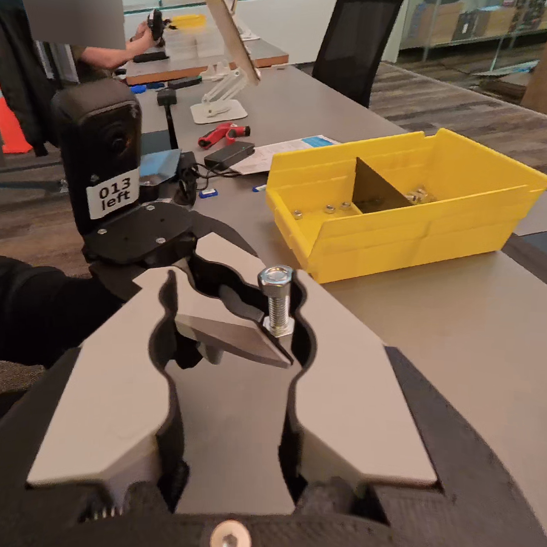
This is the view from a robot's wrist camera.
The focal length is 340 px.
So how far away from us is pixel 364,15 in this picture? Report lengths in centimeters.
148.9 cm
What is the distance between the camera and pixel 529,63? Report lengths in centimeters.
380.3 cm
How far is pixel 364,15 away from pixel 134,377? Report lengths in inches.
69.7 in
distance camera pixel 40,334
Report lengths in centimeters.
28.0 cm
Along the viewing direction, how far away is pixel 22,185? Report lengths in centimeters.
238.9 cm
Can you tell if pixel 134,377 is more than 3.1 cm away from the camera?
Yep
